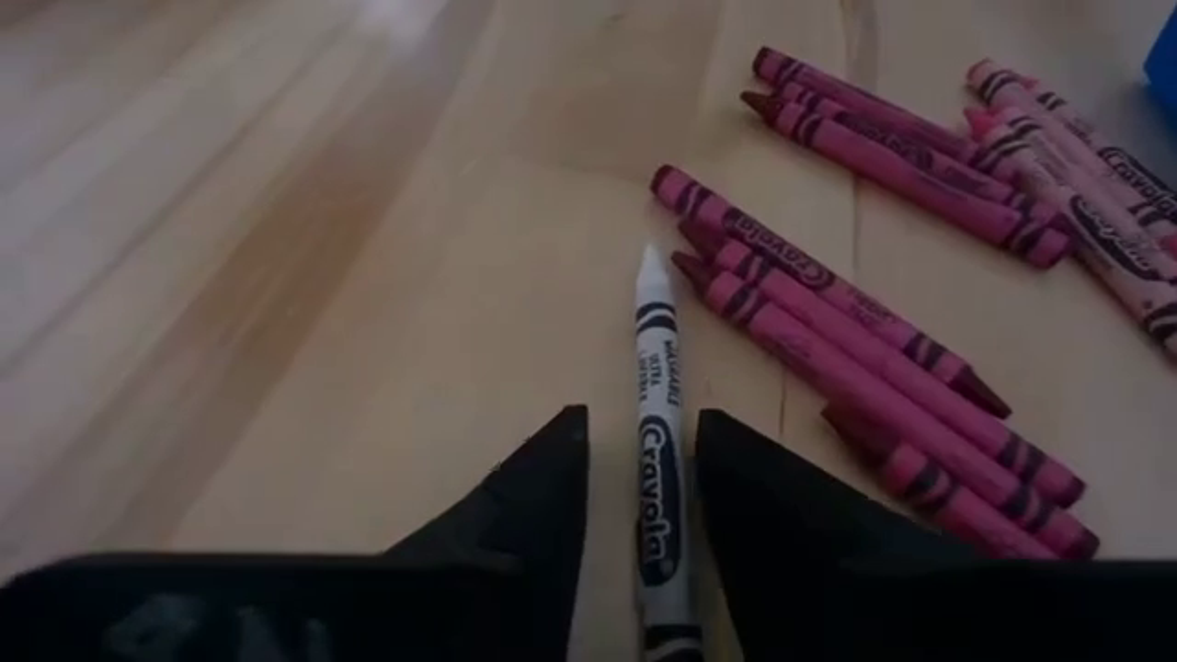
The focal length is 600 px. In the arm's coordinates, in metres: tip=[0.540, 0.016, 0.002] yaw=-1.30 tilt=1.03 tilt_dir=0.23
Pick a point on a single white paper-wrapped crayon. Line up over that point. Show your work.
Single white paper-wrapped crayon: at (655, 438)
Where the gripper would land: (648, 440)
Offset right in the image: about 0.001 m
Offset up in the image: about -0.001 m
Image right, in the arm's axes = (cos(yaw), sin(yaw)) = (cos(-1.30), sin(-1.30)) = (0.267, -0.964)
Image up, in the arm's axes = (-sin(yaw), cos(yaw)) = (0.964, 0.267)
Move = offset right * image right + offset up * image up = 0.001 * (0.267, -0.964) + (-0.001) * (0.964, 0.267) = (-0.001, -0.001) m
New position = tip + move = (0.540, 0.016) + (-0.001, -0.001) = (0.539, 0.015) m
Distance to move = sqrt((-0.001)^2 + (-0.001)^2) = 0.001 m
Lined up before the move (within 0.02 m)? 0.001 < 0.02, so yes
